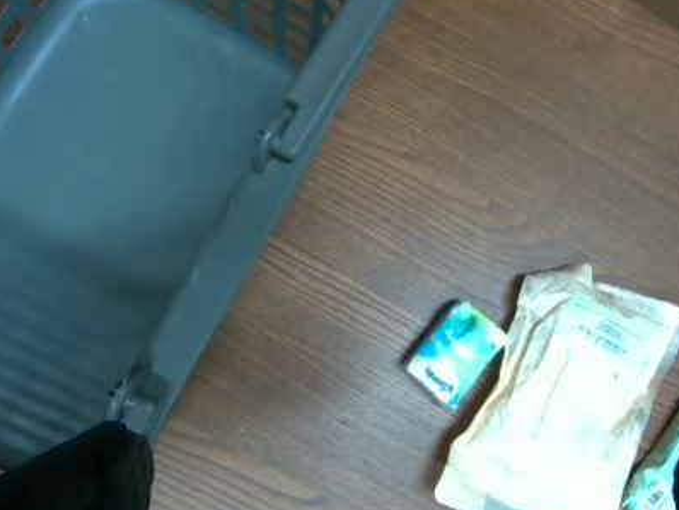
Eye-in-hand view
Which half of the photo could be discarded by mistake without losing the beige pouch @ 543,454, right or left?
left

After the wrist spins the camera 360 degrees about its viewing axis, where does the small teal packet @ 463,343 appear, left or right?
right

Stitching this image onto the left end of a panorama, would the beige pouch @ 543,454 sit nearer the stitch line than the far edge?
yes

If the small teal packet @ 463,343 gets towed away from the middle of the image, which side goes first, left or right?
right

